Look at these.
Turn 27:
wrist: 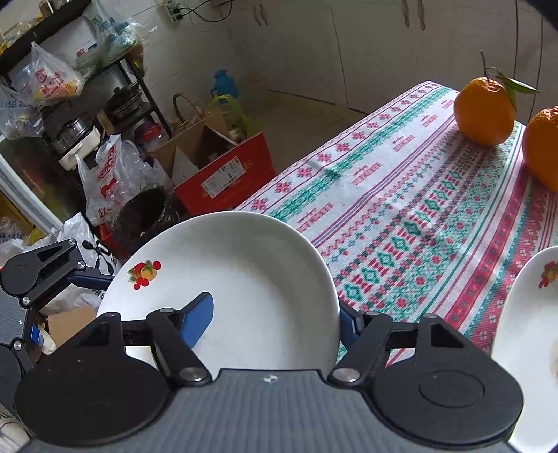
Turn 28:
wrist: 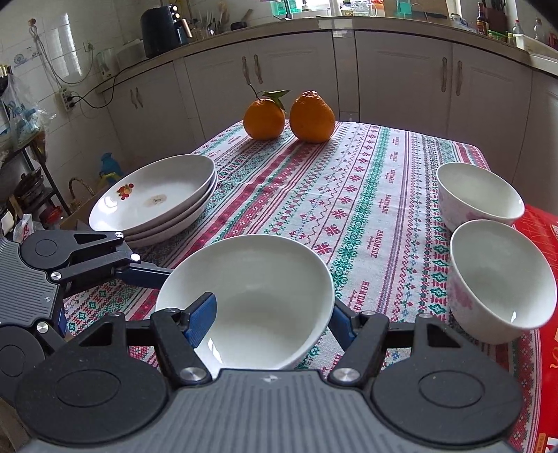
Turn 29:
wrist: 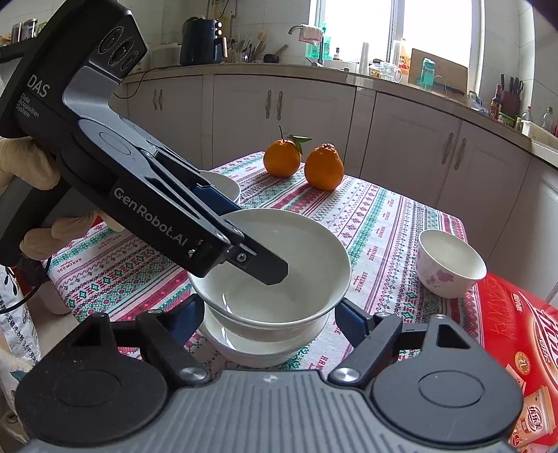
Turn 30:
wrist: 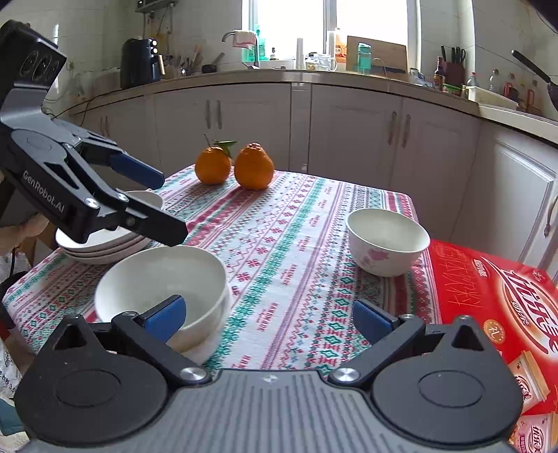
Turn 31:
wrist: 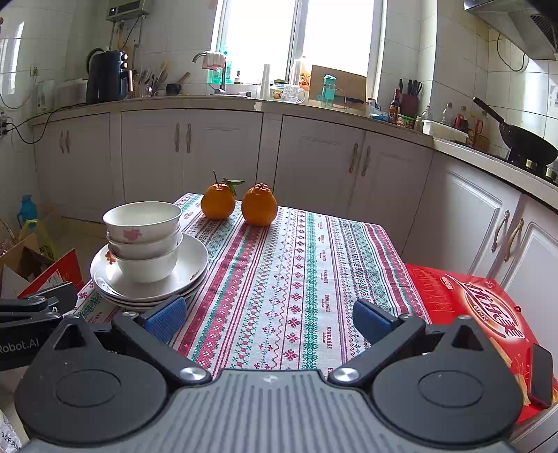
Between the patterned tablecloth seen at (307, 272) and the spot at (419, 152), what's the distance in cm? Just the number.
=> 100.8
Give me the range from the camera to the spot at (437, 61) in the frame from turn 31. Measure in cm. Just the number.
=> 99.3
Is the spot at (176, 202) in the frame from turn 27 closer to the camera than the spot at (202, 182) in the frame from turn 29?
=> no
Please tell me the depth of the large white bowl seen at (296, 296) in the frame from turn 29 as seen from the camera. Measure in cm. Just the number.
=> 18.1
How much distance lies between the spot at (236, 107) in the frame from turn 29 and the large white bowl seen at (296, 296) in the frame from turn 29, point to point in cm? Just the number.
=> 127.0
